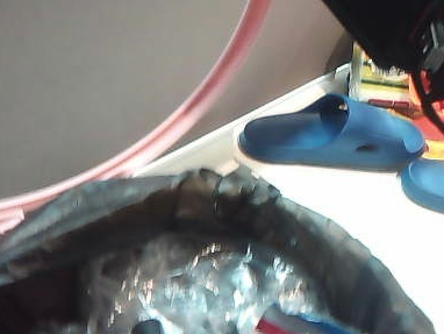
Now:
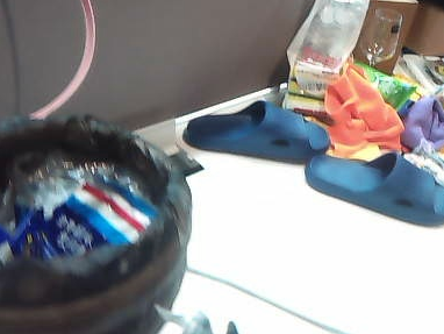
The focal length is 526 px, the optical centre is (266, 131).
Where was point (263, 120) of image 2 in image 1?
[346, 122]
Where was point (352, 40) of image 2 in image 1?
hidden
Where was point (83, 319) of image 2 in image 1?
out of view
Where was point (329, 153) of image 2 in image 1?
[425, 155]
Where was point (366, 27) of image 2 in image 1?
out of view
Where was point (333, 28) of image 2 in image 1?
out of view
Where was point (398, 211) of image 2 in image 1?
out of view
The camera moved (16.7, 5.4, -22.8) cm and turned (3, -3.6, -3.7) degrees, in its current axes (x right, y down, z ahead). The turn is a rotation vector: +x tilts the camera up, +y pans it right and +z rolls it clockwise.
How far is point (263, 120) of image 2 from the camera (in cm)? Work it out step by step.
In image 1: (346, 122)
Lens distortion: small
Corrected for the turn = (346, 122) rotated by (-3, 3.6, 3.7) degrees = (380, 156)
Disparity in x = 380 − 263 = 117 px
Pixels from centre = 380 − 266 = 114 px
Depth = (focal length × move right − pixels from centre × move ahead) ÷ disparity = (526 × 16.7 − 114 × (-22.8)) ÷ 117 = (8784.2 − (-2599.2)) ÷ 117 = 11383.4 ÷ 117 = 97.3 cm
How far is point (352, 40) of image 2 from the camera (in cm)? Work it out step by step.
In image 1: hidden, so can't triangulate
Depth by eye ≈ 111.5 cm
